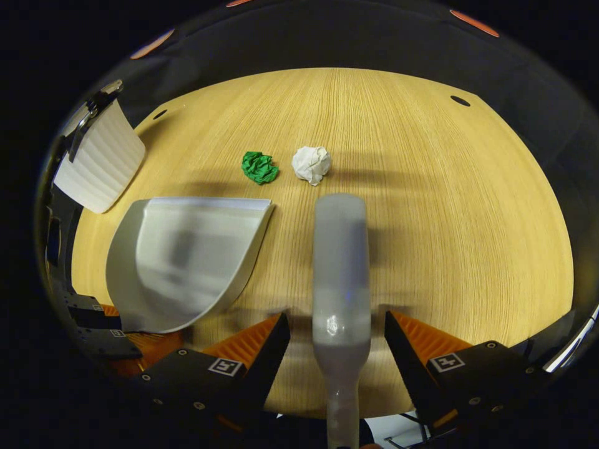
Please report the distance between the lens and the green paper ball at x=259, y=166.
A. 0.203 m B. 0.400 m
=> A
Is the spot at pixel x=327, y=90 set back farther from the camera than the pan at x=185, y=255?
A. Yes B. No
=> A
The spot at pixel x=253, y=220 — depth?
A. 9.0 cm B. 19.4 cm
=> B
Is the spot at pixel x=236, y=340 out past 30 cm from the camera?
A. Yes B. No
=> B
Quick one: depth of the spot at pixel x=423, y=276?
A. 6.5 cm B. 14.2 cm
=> B
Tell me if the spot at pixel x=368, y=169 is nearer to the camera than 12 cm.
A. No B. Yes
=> A
